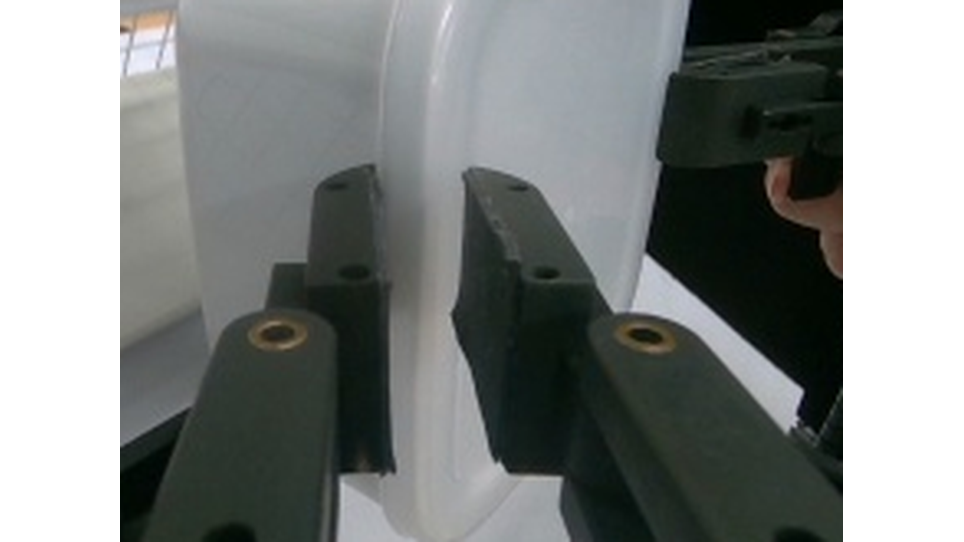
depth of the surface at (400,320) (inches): 5.3
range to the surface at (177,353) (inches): 12.8
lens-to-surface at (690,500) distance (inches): 2.3
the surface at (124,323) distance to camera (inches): 12.0
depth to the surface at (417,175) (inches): 4.8
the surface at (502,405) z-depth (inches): 3.5
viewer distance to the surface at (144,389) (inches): 12.1
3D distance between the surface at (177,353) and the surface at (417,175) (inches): 9.8
